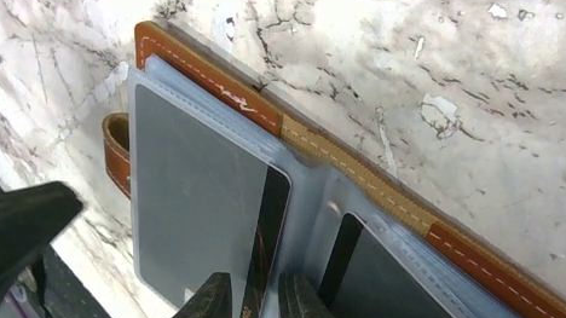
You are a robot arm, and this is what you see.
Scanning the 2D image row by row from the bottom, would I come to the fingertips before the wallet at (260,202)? Yes.
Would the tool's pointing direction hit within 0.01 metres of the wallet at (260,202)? No.
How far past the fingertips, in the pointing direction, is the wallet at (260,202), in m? 0.010 metres.
